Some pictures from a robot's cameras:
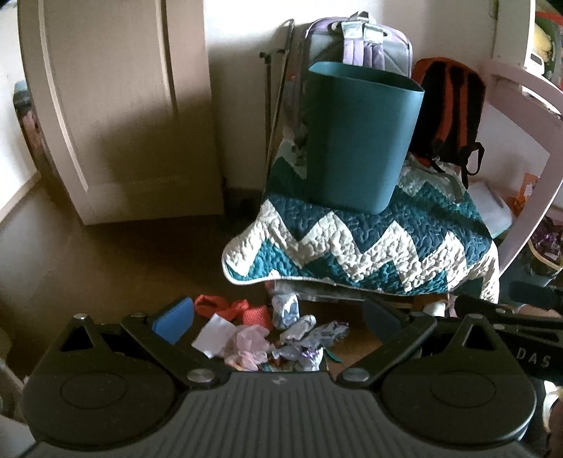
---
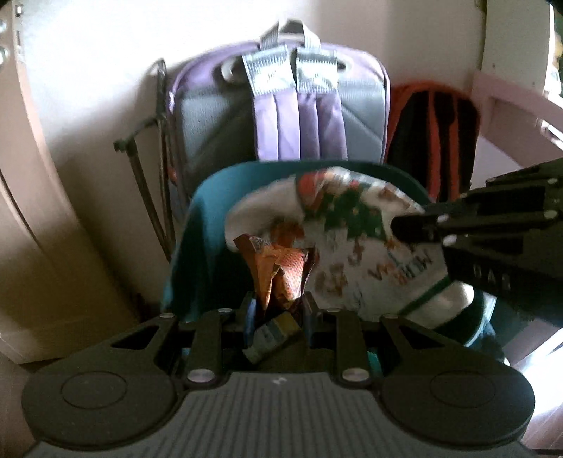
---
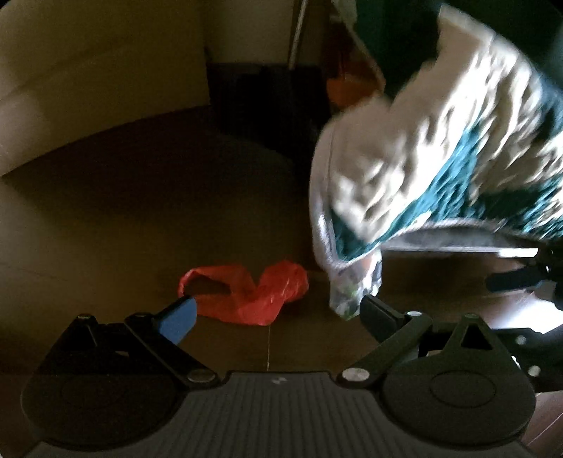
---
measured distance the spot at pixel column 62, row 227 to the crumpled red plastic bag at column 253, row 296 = 46 cm
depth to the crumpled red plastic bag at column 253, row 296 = 37 cm
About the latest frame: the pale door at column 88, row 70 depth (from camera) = 38 cm
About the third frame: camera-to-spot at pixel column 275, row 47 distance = 52 cm
